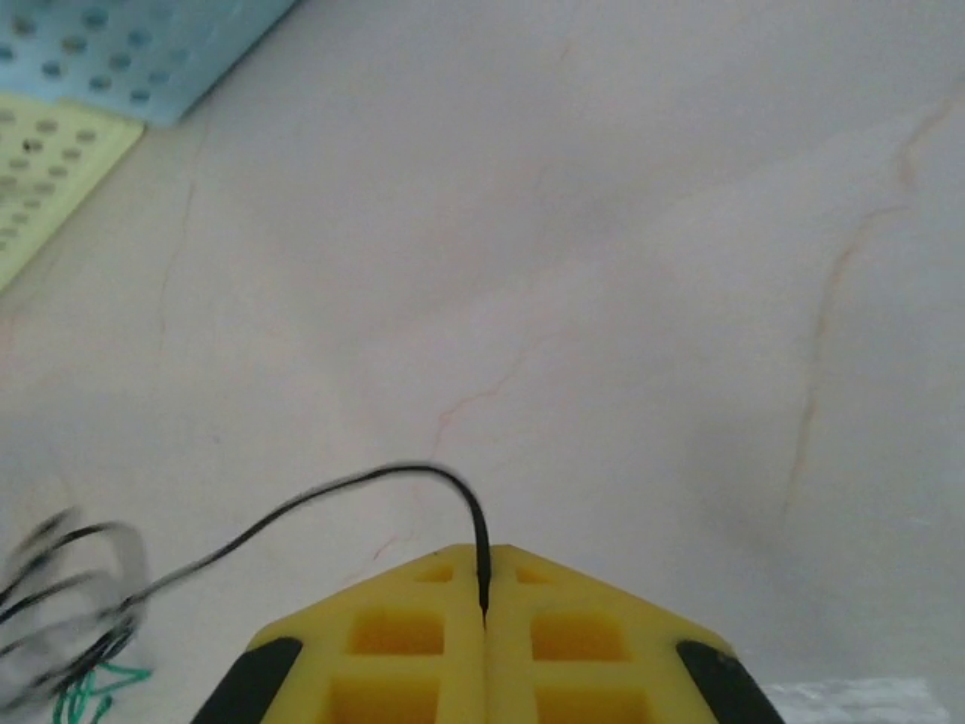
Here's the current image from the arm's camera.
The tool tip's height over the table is 8.2cm.
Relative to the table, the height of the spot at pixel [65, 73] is 5.4cm.
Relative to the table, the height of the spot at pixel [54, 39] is 6.3cm.
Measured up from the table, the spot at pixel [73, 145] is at 2.6cm.
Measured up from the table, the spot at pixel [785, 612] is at 0.0cm.
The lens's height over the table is 16.2cm.
